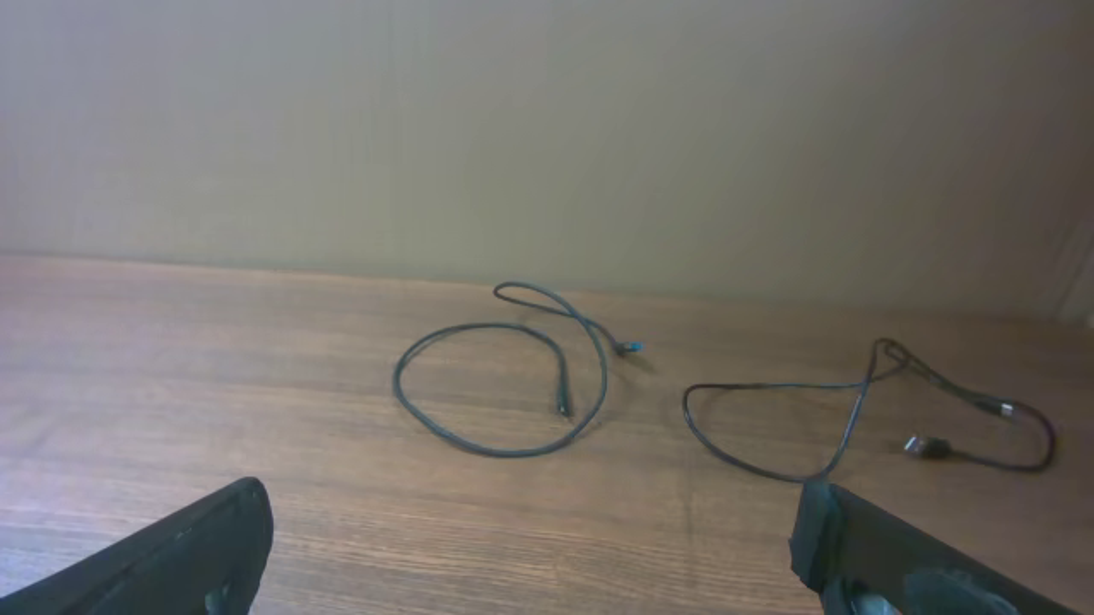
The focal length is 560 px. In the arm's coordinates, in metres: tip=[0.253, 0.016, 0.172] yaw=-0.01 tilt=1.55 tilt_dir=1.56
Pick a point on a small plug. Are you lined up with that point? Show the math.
Small plug: at (925, 446)
Where the gripper would land if lowered vertically: below the picture
Offset right in the picture ≈ 0.279 m
Offset up in the picture ≈ 0.244 m
Picture right, in the arm's axes = (cos(yaw), sin(yaw)) = (cos(-0.01), sin(-0.01)) = (1.000, -0.010)
Picture up, in the arm's axes = (-sin(yaw), cos(yaw)) = (0.010, 1.000)
Move = offset right × picture right + offset up × picture up = 0.279 × (1.000, -0.010) + 0.244 × (0.010, 1.000) = (0.281, 0.241) m
Goal = tip + move = (0.253, 0.016) + (0.281, 0.241) = (0.534, 0.257) m
Distance to move = √(0.281² + 0.241²) = 0.370 m
Lined up (within 0.02 m)? 0.370 ≥ 0.02, so no
